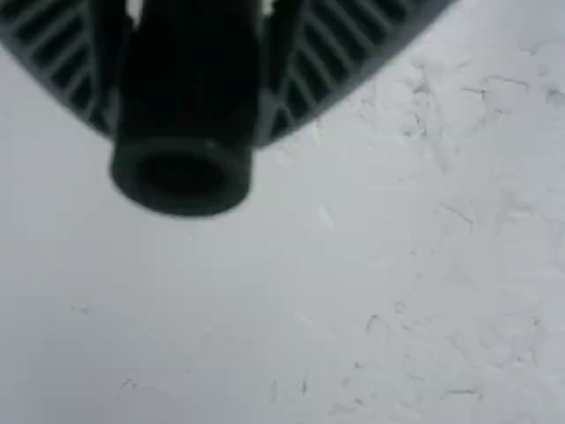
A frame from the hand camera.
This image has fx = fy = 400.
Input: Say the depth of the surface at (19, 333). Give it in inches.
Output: about 9.5 inches
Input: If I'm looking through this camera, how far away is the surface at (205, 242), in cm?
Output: about 24.8 centimeters
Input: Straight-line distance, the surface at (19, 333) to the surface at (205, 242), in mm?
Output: about 124 millimeters
